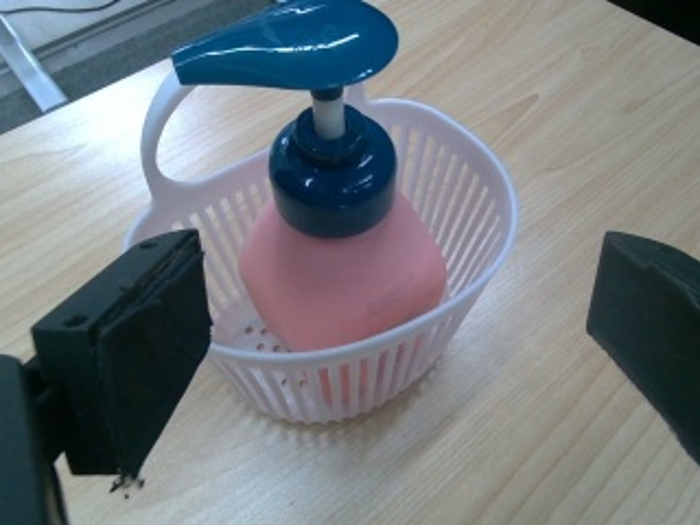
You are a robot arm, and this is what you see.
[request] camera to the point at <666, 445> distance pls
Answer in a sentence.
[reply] Measured from the camera, the point at <666, 445> is 21.4 cm away.
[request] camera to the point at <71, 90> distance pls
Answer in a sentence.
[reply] Measured from the camera, the point at <71, 90> is 129.1 cm away.
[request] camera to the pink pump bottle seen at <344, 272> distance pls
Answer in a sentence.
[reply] Measured from the camera, the pink pump bottle seen at <344, 272> is 14.7 cm away.
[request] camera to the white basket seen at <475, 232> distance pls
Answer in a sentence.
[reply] Measured from the camera, the white basket seen at <475, 232> is 19.8 cm away.
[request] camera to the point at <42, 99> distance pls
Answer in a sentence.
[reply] Measured from the camera, the point at <42, 99> is 123.1 cm away.
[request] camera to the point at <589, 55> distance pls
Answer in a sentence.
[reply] Measured from the camera, the point at <589, 55> is 36.7 cm away.
